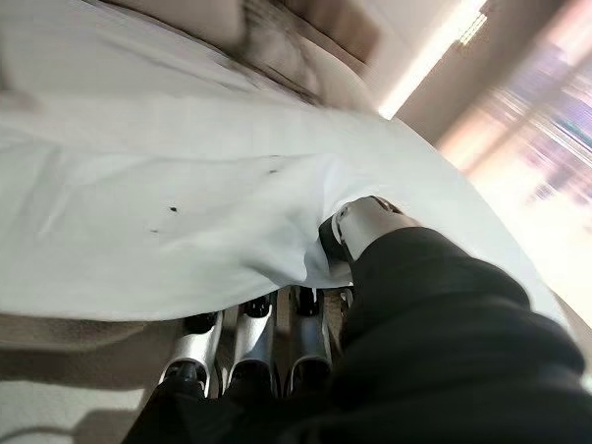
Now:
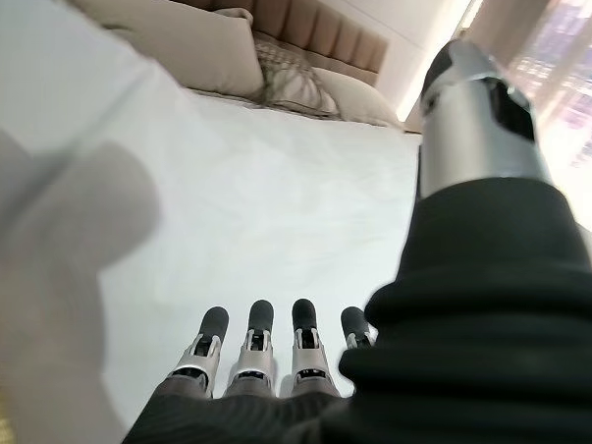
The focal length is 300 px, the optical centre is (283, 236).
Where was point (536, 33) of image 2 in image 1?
[523, 68]
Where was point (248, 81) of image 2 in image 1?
[224, 29]
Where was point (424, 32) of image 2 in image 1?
[421, 38]
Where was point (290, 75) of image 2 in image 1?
[276, 38]
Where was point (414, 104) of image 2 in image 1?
[396, 110]
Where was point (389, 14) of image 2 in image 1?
[392, 7]
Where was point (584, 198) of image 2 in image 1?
[526, 236]
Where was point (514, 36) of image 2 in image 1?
[502, 66]
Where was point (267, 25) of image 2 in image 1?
out of view
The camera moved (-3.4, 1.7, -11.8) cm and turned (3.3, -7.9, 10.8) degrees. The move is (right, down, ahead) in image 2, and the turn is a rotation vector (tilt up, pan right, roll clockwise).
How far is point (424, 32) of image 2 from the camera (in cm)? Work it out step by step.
In image 1: (421, 38)
Lens distortion: small
Without the rotation = (421, 38) rotated by (-3.3, 7.9, -10.8) degrees = (427, 23)
Parallax in y = 23 - 32 = -9 px, too small to triangulate
Estimated depth ≈ 228.9 cm
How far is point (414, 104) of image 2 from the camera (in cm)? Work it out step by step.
In image 1: (396, 110)
Lens distortion: small
Without the rotation = (396, 110) rotated by (-3.3, 7.9, -10.8) degrees = (417, 100)
Parallax in y = 100 - 104 = -4 px, too small to triangulate
Estimated depth ≈ 275.9 cm
